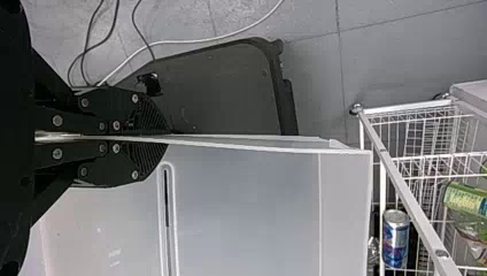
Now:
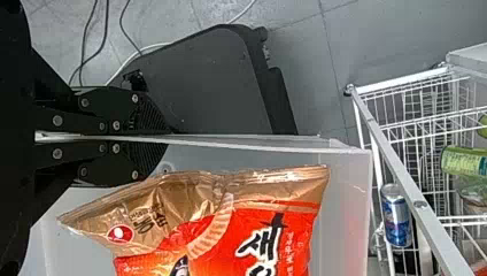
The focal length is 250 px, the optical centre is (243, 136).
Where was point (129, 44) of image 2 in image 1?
[138, 37]
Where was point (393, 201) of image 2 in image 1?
[395, 228]
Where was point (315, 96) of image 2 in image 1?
[321, 110]
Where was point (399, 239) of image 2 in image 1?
[394, 262]
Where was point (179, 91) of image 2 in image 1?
[194, 98]
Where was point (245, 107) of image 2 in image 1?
[259, 121]
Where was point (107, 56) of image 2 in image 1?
[113, 47]
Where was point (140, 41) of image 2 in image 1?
[150, 36]
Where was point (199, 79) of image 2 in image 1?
[216, 89]
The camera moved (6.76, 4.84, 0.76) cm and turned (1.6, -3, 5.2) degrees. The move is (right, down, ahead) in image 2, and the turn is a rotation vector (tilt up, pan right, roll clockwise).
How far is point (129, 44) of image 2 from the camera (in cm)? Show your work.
Match in image 1: (138, 37)
Lens distortion: small
Corrected for the turn = (138, 37) rotated by (-1.6, 3, -5.2) degrees = (146, 56)
Parallax in x = 146 − 129 = 17 px
Pixels from centre = 146 − 243 = -97 px
Depth = (focal length × move right − pixels from centre × move ahead) ÷ parallax = (250 × 6.76 − (-97) × 0.76) ÷ 17 = (1690 − (-73.72)) ÷ 17 = 1763.72 ÷ 17 = 103.7 cm
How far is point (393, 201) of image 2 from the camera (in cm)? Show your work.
Match in image 1: (395, 228)
Lens distortion: small
Corrected for the turn = (395, 228) rotated by (-1.6, 3, -5.2) degrees = (424, 224)
Parallax in x = 424 − 393 = 31 px
Pixels from centre = 424 − 243 = 181 px
Depth = (focal length × move right − pixels from centre × move ahead) ÷ parallax = (250 × 6.76 − 181 × 0.76) ÷ 31 = (1690 − 137.56) ÷ 31 = 1552.44 ÷ 31 = 50.1 cm
